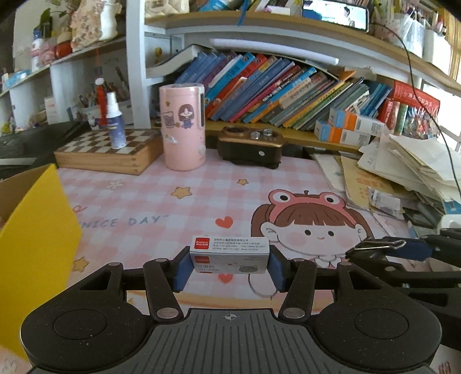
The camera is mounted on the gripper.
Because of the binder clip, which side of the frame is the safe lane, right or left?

Left.

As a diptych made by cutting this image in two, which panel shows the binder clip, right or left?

Right.

